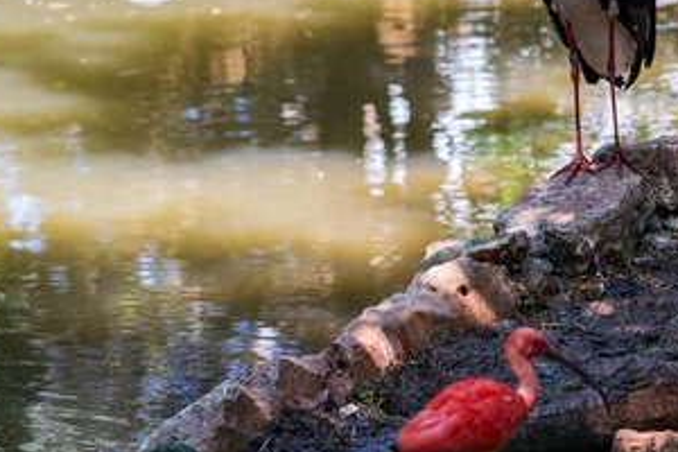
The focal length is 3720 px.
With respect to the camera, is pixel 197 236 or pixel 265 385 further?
pixel 197 236

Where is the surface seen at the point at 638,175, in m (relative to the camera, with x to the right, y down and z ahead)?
(0.94, -0.16, 11.60)

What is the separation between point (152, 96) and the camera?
64.5 ft

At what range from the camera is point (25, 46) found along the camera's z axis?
22.5m

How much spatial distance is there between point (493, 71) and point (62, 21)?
4.41 m

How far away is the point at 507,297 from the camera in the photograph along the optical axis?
33.7ft

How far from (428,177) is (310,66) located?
189 inches

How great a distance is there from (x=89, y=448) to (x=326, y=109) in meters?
8.24

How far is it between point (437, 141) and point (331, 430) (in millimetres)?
8933

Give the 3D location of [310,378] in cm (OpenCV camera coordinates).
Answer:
(-7, 37, 894)

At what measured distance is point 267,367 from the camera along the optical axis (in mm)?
8853

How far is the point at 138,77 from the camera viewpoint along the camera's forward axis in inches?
810

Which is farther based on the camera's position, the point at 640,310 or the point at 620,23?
the point at 620,23

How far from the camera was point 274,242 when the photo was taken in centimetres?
1471

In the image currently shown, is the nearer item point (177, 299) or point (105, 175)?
point (177, 299)

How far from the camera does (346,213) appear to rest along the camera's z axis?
50.6 ft

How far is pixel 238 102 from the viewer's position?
63.2 ft

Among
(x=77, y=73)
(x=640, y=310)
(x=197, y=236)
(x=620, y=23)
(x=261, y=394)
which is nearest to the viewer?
(x=261, y=394)

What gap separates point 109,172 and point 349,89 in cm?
326

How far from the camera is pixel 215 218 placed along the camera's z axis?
607 inches

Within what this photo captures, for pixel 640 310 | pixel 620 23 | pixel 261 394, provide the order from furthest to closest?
pixel 620 23 → pixel 640 310 → pixel 261 394

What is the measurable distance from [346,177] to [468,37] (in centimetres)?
630

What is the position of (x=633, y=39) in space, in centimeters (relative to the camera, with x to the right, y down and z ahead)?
(98, -62, 1239)
